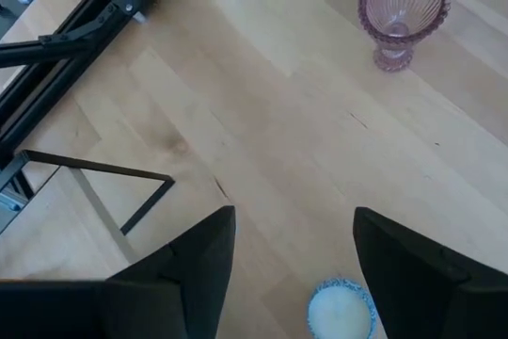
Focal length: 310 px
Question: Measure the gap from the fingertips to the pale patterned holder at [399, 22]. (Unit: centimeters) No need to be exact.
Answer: 25 centimetres

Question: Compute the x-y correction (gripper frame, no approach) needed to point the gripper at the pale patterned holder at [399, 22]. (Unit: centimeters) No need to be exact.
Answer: 11 centimetres right / 8 centimetres up

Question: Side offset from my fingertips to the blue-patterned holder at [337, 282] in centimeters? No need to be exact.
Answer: 5 centimetres right

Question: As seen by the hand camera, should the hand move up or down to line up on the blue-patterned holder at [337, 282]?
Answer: down

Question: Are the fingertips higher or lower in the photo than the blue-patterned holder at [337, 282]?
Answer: higher

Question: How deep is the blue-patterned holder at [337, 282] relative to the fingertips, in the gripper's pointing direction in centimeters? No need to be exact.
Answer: 13 centimetres

